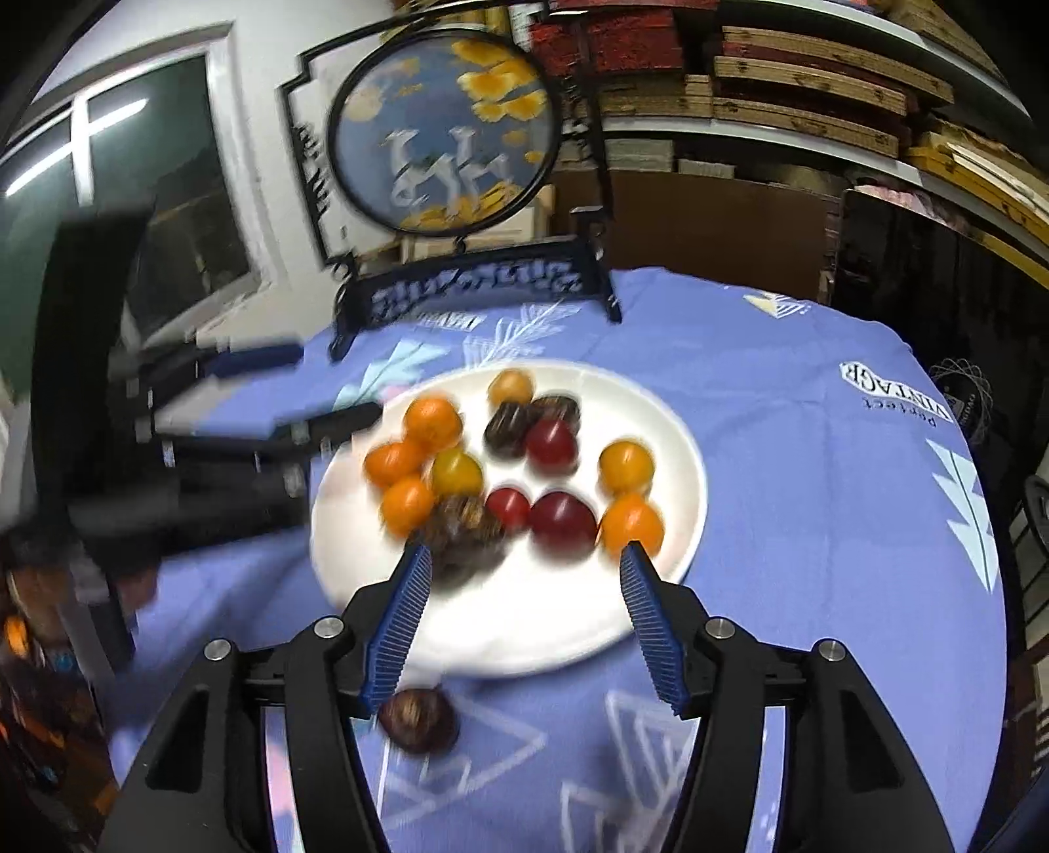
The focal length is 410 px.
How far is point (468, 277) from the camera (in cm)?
50.7
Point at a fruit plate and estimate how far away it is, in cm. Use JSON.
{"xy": [537, 614], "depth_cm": 20.3}
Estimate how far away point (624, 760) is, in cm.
14.2
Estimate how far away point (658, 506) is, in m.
0.241
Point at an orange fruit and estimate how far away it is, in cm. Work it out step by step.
Position in the image: (631, 520)
Edges: (600, 531), (662, 522)
Span in pixels = sqrt((662 - 600)^2 + (531 - 522)^2) = 63 px
Physical span ≈ 3.4 cm
Distance = focal length * physical span / span in pixels = 410 * 3.4 / 63 = 22.1 cm
